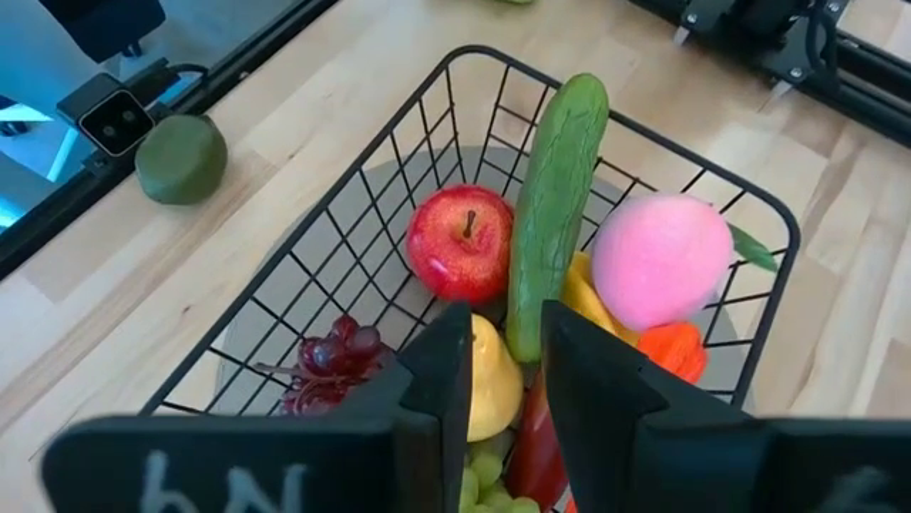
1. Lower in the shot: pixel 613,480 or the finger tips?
pixel 613,480
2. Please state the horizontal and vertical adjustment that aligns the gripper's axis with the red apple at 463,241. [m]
left 0.004 metres and down 0.039 metres
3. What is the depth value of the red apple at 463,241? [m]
approx. 0.291 metres
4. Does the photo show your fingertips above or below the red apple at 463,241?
below
